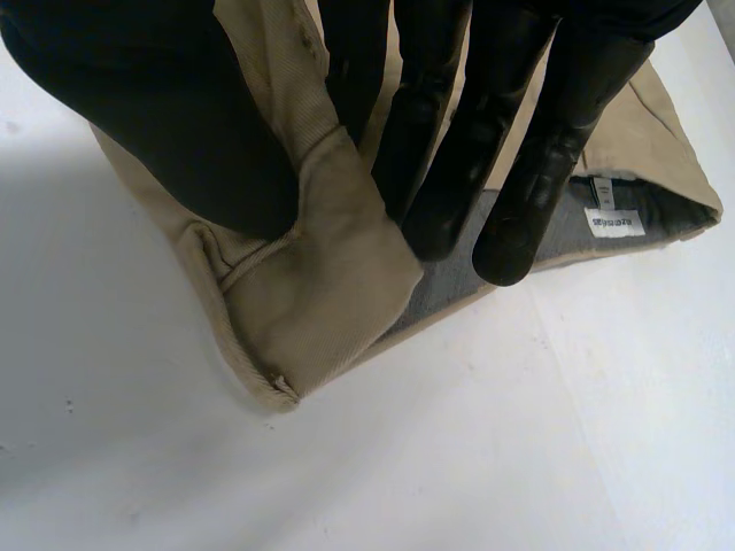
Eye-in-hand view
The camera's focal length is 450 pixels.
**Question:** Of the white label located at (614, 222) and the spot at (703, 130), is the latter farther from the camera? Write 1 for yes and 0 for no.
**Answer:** 1

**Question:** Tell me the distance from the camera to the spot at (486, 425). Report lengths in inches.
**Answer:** 7.0 inches, roughly.

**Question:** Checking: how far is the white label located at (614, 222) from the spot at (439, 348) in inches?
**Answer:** 6.1 inches or so.

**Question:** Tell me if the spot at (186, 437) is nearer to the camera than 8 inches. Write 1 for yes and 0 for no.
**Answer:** 1

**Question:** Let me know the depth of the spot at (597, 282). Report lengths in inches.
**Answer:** It's about 9.6 inches away.

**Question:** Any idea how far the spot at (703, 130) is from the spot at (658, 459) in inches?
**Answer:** Approximately 13.7 inches.

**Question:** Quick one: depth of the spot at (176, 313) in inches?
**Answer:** It's roughly 5.3 inches from the lens.

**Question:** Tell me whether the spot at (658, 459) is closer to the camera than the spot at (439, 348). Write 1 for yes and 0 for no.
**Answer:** 0

